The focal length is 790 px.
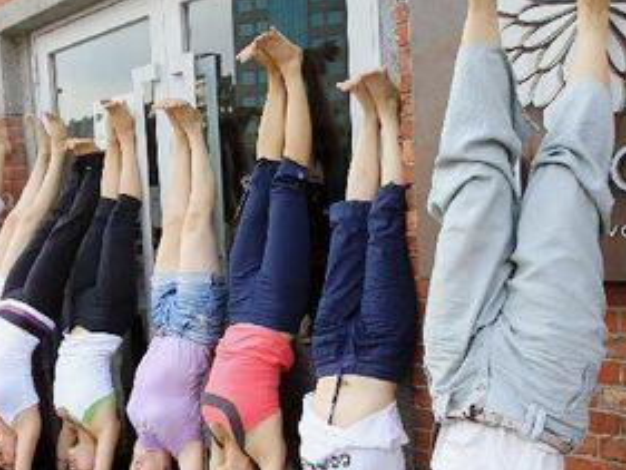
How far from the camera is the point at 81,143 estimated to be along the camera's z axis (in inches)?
183

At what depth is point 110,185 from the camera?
4.50 metres

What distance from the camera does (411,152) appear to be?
3186 mm

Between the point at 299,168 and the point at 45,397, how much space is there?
2390mm

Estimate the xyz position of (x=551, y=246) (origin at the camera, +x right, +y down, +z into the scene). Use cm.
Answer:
(63, 3, 215)

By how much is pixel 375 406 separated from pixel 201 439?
3.77 ft

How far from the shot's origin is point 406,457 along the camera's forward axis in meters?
3.32

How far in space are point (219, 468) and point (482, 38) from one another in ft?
7.26

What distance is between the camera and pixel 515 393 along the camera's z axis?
7.17ft

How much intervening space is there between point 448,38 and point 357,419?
1474 millimetres

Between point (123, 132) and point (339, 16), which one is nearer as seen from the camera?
point (339, 16)

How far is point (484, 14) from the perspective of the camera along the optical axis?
92.0 inches

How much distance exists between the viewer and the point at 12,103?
5.46 m

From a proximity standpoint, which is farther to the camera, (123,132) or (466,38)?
(123,132)

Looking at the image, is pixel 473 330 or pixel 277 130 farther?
pixel 277 130

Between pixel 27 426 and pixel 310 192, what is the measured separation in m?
2.08

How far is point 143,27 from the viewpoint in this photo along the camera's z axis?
4714 mm

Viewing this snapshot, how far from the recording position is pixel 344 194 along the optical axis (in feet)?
12.2

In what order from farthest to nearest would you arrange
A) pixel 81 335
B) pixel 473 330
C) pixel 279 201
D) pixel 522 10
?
pixel 81 335 > pixel 279 201 > pixel 522 10 > pixel 473 330

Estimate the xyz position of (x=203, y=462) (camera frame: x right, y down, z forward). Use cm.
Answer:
(-57, 118, 399)

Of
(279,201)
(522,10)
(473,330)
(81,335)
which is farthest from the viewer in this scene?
(81,335)

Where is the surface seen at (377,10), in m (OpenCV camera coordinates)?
(0.26, -0.94, 3.44)

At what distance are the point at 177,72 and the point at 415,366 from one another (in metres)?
2.23
